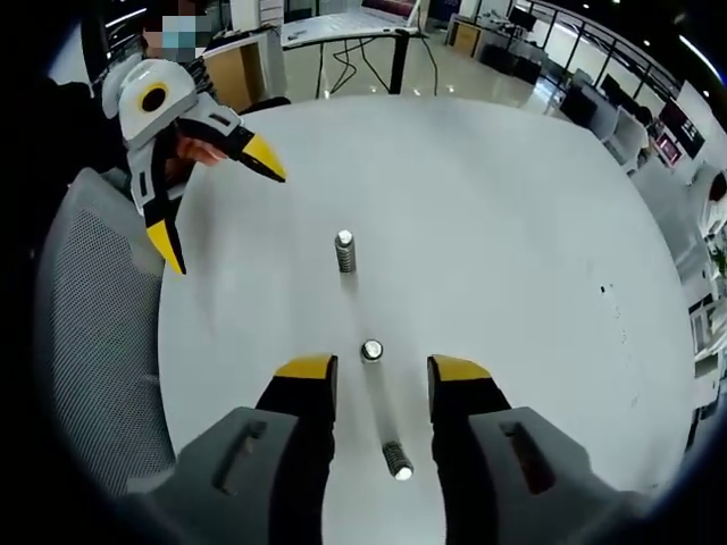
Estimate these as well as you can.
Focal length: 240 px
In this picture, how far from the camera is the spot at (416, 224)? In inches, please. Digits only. 11.1
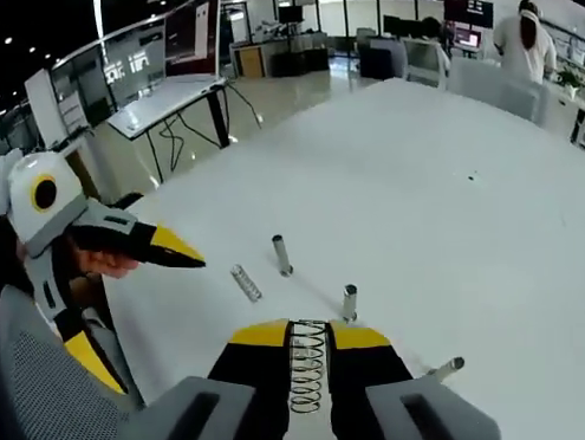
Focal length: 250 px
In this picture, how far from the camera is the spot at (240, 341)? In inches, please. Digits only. 3.5
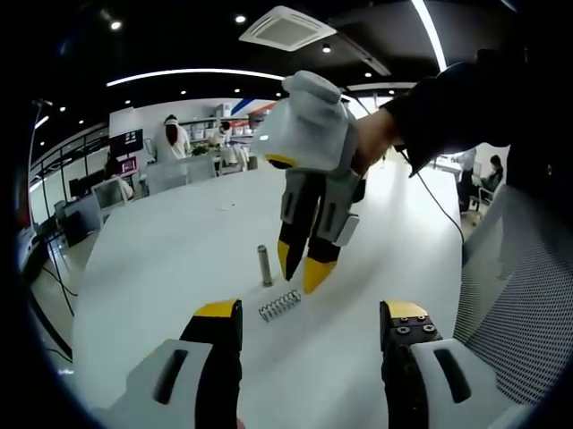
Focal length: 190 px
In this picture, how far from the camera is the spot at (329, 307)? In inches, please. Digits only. 8.2
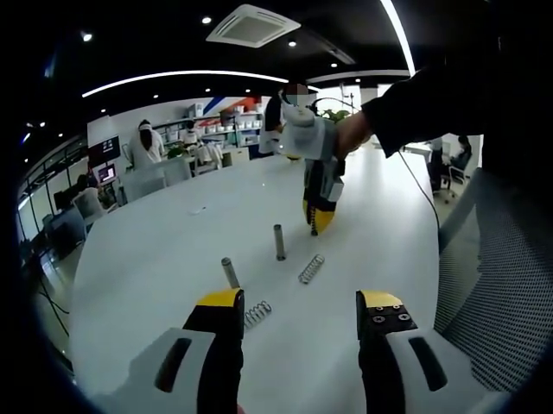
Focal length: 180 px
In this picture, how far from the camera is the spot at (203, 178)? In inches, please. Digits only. 37.3
